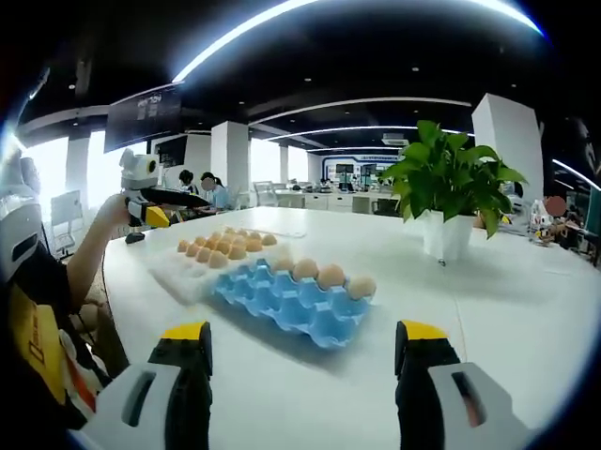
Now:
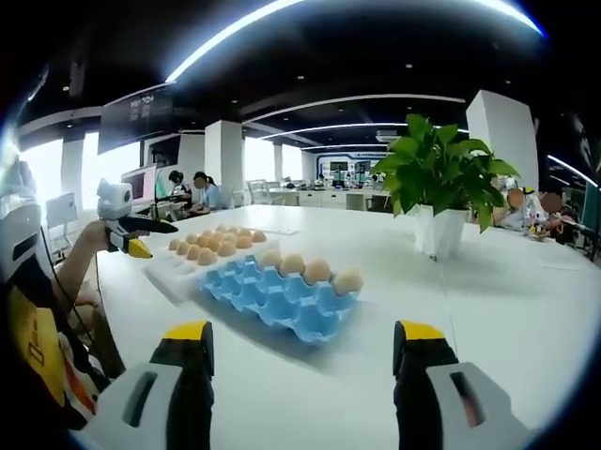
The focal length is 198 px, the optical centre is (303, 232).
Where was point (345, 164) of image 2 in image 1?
[350, 167]
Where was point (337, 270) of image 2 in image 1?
[350, 275]
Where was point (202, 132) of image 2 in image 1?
[208, 133]
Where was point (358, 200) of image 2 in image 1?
[364, 203]
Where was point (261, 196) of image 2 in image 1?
[267, 197]
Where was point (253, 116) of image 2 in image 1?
[259, 118]
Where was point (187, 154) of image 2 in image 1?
[193, 154]
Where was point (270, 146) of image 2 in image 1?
[276, 148]
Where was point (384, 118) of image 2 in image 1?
[390, 121]
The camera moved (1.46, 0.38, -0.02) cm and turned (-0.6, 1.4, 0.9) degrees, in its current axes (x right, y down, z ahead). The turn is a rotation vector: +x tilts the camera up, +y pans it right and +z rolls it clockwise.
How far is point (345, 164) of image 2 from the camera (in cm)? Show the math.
Same point in image 1: (350, 167)
Lens distortion: small
With the camera's turn undone = (350, 167) rotated by (0.6, -1.4, -0.9) degrees = (344, 164)
Parallax in x = 344 - 345 = -1 px, too small to triangulate
Depth ≈ 531.1 cm
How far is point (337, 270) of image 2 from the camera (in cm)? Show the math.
Same point in image 1: (350, 275)
Lens distortion: small
With the camera's turn undone = (350, 275) rotated by (0.6, -1.4, -0.9) degrees = (345, 272)
Parallax in x = 345 - 337 = 8 px, too small to triangulate
Depth ≈ 39.3 cm
